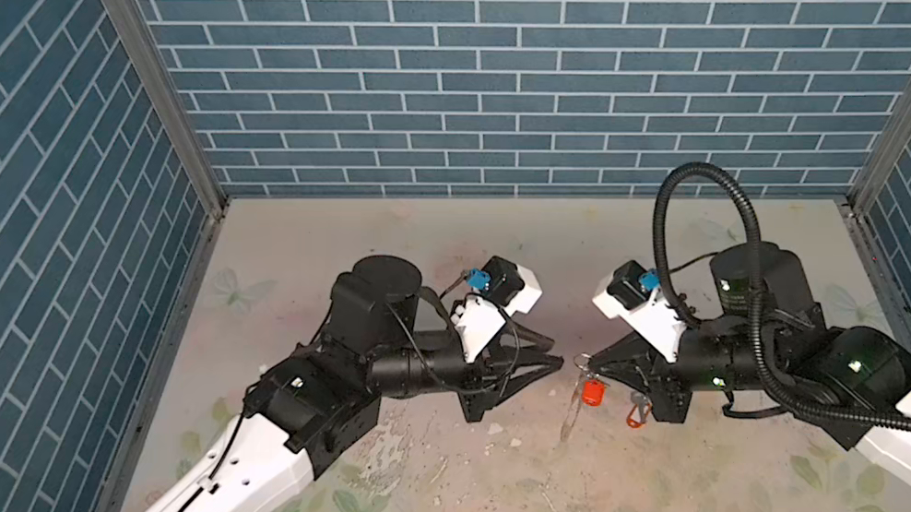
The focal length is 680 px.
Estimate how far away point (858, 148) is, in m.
1.189
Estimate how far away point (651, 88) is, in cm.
109.2
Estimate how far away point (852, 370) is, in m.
0.498
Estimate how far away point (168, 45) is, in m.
1.027
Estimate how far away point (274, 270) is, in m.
1.130
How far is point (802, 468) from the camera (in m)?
0.921
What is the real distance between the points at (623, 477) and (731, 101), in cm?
62.0
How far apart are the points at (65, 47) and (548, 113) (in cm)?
68.3
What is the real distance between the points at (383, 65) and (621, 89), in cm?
38.0
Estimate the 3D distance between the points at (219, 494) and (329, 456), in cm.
8.8
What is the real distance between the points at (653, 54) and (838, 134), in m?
0.377
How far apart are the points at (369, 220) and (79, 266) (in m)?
0.460
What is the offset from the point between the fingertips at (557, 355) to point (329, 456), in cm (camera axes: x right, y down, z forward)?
-18.7, 5.9, -13.6
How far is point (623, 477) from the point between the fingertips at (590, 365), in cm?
29.2
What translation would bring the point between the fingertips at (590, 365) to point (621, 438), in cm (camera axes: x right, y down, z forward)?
7.2, 14.0, 24.8
